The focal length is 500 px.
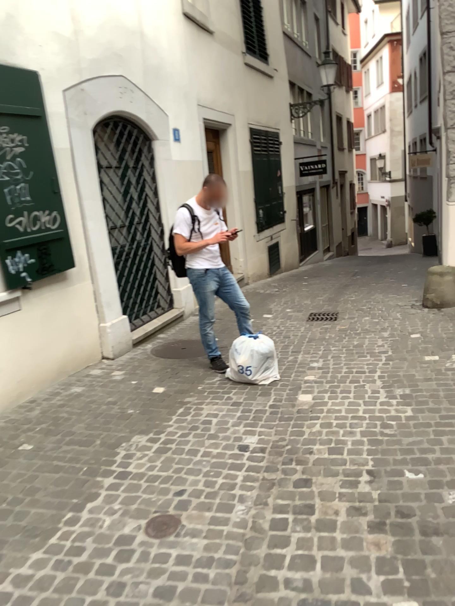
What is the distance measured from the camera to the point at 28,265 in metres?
4.00

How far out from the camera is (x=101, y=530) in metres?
2.39

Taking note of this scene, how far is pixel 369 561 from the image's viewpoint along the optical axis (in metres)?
2.02

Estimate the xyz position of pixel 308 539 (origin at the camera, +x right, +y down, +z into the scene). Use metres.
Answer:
(0.35, 1.04, 2.19)

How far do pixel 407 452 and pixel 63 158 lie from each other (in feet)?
12.0

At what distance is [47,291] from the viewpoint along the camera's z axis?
4.32 m

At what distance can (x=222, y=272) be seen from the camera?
14.4 feet

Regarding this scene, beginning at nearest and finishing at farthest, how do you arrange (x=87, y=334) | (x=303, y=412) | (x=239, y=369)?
(x=303, y=412) → (x=239, y=369) → (x=87, y=334)

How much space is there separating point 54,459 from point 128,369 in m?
1.72

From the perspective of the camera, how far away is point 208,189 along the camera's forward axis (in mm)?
4262

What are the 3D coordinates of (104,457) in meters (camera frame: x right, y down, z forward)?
(-0.76, 0.96, 3.09)

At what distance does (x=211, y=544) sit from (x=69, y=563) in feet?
2.04

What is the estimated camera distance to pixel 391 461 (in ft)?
8.84

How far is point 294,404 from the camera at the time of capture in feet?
11.9

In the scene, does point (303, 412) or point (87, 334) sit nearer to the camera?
point (303, 412)

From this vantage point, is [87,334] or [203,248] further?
[87,334]

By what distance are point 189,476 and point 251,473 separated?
344mm

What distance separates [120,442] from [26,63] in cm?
314

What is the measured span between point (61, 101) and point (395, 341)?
3741 millimetres

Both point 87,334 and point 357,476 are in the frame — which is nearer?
point 357,476

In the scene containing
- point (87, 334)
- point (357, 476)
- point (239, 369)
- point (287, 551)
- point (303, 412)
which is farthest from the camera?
point (87, 334)

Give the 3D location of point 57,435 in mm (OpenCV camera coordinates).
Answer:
(-1170, 917, 3426)

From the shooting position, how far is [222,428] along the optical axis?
3.35 meters
